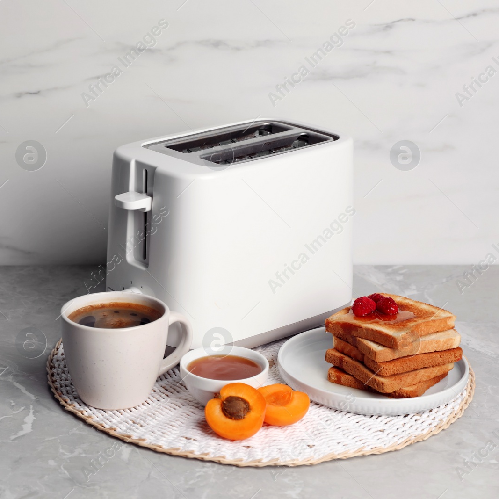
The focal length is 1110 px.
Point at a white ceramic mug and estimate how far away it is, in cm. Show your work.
Position in the image: (119, 352)
Edge pixels: (68, 372), (188, 325)
Apparent size = √((188 - 68)² + (372 - 325)²) = 129 px
Actual size ≈ 11.6 cm
Distance = focal length · actual size / apparent size = 1110 · 11.6 / 129 = 99.8 cm
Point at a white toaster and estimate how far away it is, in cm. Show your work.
Position in the image: (236, 227)
Edge pixels: (111, 220), (351, 234)
Apparent size = √((351 - 111)² + (234 - 220)²) = 240 px
Actual size ≈ 23.3 cm
Distance = focal length · actual size / apparent size = 1110 · 23.3 / 240 = 107.8 cm
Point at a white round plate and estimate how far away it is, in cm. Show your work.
Position in the image: (348, 399)
Edge pixels: (278, 361), (450, 400)
Apparent size = √((450 - 278)² + (400 - 361)²) = 176 px
Actual size ≈ 16.5 cm
Distance = focal length · actual size / apparent size = 1110 · 16.5 / 176 = 104.1 cm
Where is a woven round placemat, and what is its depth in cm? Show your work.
Position in the image: (269, 444)
Edge pixels: (65, 408), (457, 417)
Apparent size = √((457 - 65)² + (417 - 408)²) = 392 px
Actual size ≈ 34.9 cm
Distance = focal length · actual size / apparent size = 1110 · 34.9 / 392 = 98.8 cm
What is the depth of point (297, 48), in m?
1.317
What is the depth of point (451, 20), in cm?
131.1
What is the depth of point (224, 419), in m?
0.963
